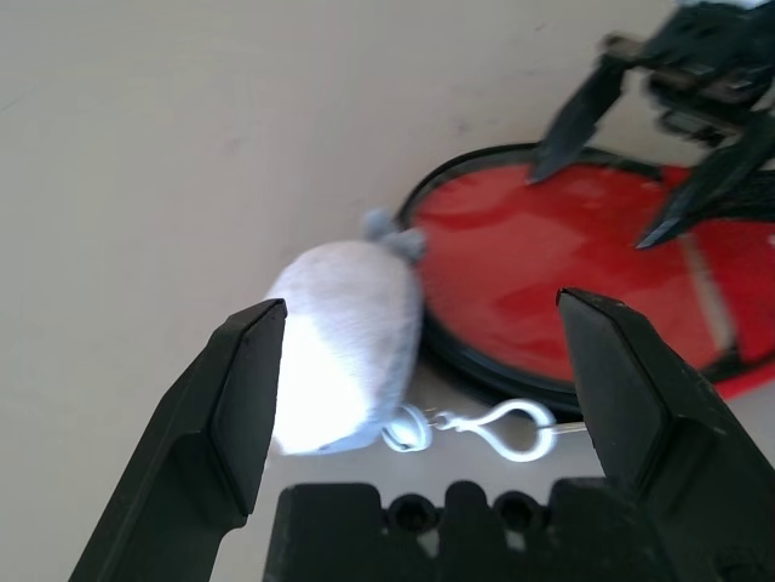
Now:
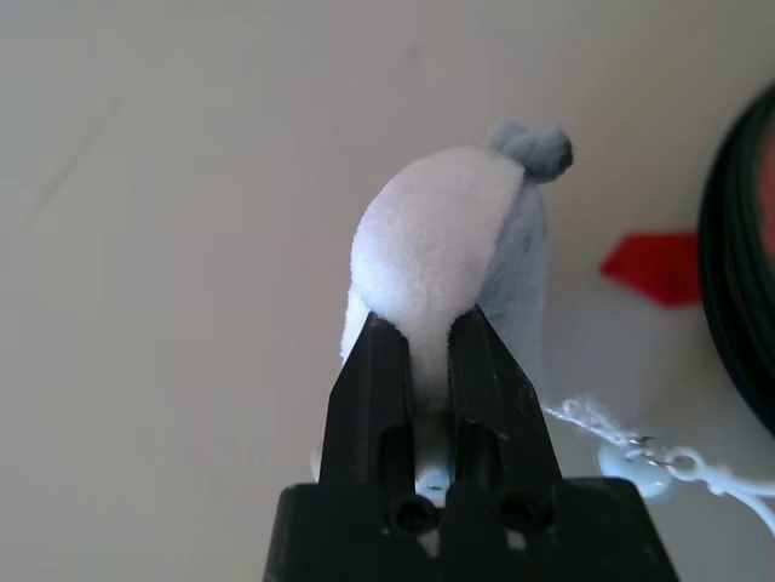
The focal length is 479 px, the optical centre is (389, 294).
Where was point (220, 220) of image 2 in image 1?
[62, 221]
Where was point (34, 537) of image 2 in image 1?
out of view
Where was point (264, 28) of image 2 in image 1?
[123, 97]
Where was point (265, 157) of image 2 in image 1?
[111, 182]
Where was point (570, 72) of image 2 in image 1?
[340, 157]
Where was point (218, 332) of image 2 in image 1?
[47, 298]
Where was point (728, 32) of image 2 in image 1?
[425, 150]
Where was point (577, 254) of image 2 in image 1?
hidden
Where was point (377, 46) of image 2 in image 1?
[214, 124]
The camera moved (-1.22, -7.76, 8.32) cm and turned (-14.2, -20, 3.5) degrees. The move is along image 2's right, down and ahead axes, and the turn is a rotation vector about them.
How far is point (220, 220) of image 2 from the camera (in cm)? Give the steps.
In image 1: (62, 221)
Lens distortion: small
With the camera's turn undone = (62, 221) rotated by (14.2, 20, -3.5) degrees = (249, 127)
Parallax in y = 127 − 220 = -93 px
Pixels from centre = 127 − 294 = -167 px
Depth = (focal length × move down − pixels from centre × move ahead) ÷ parallax = (479 × (-7.76) − (-167) × 8.32) ÷ (-93) = (-3717.04 − (-1389.44)) ÷ (-93) = -2327.6 ÷ (-93) = 25.0 cm
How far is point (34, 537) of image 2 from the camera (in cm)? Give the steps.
In image 1: out of view, so can't triangulate
Estimated depth ≈ 20.7 cm
